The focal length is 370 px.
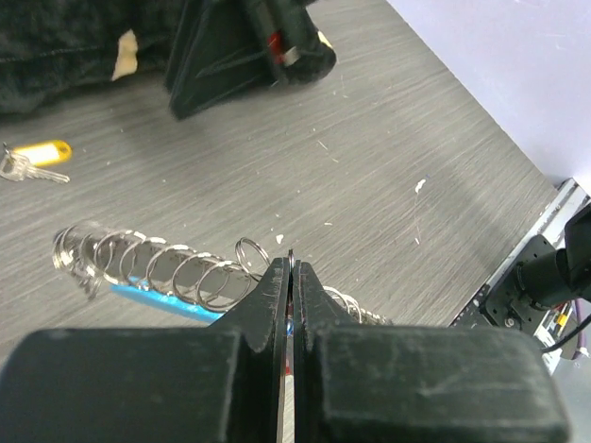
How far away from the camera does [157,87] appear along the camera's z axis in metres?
0.420

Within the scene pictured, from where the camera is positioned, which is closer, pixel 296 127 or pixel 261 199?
pixel 261 199

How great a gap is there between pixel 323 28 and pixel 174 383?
0.655 m

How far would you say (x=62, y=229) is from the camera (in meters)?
0.316

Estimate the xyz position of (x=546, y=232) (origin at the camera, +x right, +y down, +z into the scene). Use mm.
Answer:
(395, 18, 579)

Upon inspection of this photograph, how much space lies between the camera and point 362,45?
2.025 ft

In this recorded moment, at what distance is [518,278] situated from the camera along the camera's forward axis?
0.482 meters

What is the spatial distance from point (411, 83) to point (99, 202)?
0.517 m

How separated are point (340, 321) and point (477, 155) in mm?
605

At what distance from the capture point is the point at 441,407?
0.031 metres

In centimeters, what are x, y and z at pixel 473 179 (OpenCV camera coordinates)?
(27.4, -6.4, 56.9)

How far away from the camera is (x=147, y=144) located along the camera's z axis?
15.10 inches

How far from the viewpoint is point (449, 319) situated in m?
0.430

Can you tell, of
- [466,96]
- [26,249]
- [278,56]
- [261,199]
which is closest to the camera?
[278,56]

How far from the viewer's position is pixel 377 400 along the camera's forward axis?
0.101 ft

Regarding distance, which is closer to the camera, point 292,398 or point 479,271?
point 292,398

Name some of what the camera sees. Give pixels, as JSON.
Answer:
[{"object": "keyring", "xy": [161, 267]}]
